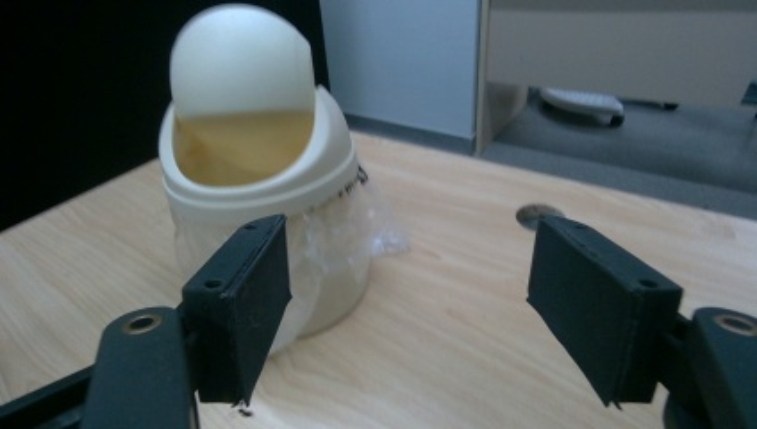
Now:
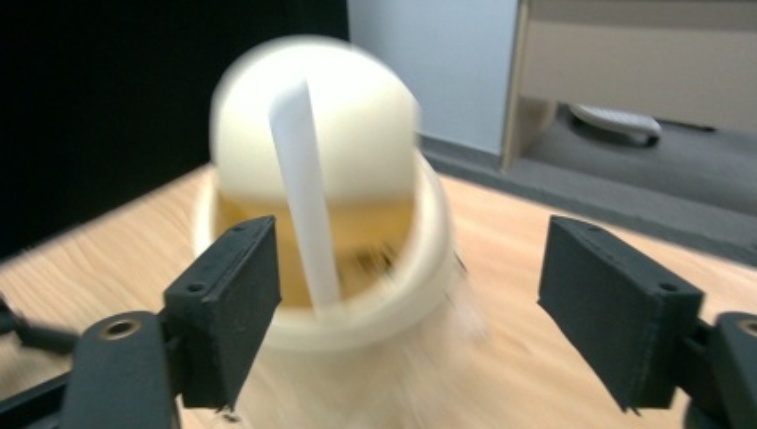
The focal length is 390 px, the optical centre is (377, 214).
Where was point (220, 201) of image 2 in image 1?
[178, 126]
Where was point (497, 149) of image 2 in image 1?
[470, 134]
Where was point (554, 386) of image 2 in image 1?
[455, 279]
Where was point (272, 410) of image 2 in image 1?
hidden
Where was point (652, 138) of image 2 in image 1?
[616, 118]
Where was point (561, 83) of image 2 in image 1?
[524, 67]
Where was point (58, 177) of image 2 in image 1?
[48, 175]
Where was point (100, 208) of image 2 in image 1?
hidden
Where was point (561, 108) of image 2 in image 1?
[532, 93]
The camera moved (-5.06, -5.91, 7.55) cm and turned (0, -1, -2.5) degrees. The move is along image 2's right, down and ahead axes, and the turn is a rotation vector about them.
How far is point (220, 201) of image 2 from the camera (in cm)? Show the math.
Match in image 1: (178, 126)
Lens distortion: small
Without the rotation = (178, 126) rotated by (0, 1, 2.5) degrees = (190, 118)
Shift in y = 118 - 201 = -83 px
Pixels from centre = 118 - 214 = -96 px
Depth = (focal length * move down - pixels from centre * move ahead) / shift = (390 * (-5.91) - (-96) * 7.55) / (-83) = (-2304.9 - (-724.8)) / (-83) = -1580.1 / (-83) = 19.0 cm
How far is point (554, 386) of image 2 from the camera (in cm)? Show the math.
Match in image 1: (455, 279)
Lens distortion: small
Without the rotation = (455, 279) rotated by (0, 1, 2.5) degrees = (459, 283)
Shift in y = 283 - 386 = -103 px
Pixels from centre = 283 - 214 = 69 px
Depth = (focal length * move down - pixels from centre * move ahead) / shift = (390 * (-5.91) - 69 * 7.55) / (-103) = (-2304.9 - 520.95) / (-103) = -2825.85 / (-103) = 27.4 cm
